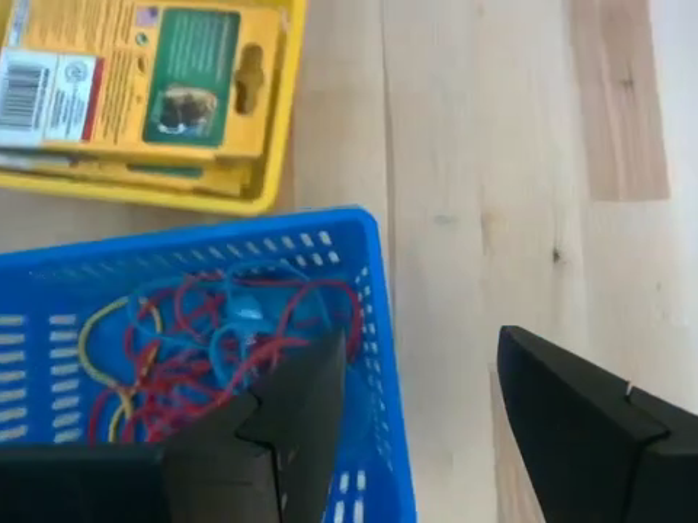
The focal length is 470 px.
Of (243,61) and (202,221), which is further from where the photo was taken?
(202,221)

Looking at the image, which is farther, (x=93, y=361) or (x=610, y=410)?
(x=93, y=361)

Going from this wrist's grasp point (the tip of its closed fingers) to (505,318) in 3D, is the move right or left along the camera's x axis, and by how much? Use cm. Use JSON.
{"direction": "right", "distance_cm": 5.3}

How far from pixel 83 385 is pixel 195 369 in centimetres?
5.2

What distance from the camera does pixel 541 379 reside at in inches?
3.19

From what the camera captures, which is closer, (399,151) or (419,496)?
(419,496)

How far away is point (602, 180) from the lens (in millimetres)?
213

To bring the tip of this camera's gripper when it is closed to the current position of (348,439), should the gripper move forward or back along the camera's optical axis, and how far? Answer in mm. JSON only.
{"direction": "forward", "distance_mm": 97}

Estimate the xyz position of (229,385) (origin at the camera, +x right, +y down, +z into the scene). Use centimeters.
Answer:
(-4.9, 5.1, 19.8)

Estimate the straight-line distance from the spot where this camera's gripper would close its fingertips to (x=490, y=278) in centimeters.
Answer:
11.5

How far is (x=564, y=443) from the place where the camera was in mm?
74

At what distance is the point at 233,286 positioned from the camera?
209 mm

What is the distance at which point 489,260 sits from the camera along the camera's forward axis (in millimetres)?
214

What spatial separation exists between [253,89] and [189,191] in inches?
2.01

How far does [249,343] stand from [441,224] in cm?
10.1

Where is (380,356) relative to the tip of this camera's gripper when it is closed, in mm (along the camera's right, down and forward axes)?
(-7, 13, 54)

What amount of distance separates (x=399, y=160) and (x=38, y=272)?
6.05 inches

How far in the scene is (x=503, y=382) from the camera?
0.331ft

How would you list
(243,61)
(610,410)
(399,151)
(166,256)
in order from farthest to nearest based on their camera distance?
(399,151) > (243,61) > (166,256) > (610,410)

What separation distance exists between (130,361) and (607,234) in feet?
0.737

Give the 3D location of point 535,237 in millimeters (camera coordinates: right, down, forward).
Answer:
(87, -11, 213)

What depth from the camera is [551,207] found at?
214 millimetres

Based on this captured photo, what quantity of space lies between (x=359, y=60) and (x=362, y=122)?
0.033m

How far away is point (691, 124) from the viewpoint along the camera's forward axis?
213 millimetres

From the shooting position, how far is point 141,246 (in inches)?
6.64

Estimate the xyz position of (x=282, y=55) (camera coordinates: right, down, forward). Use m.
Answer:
(-0.028, -0.089, 0.206)

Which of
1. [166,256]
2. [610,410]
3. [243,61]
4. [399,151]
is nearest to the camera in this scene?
[610,410]
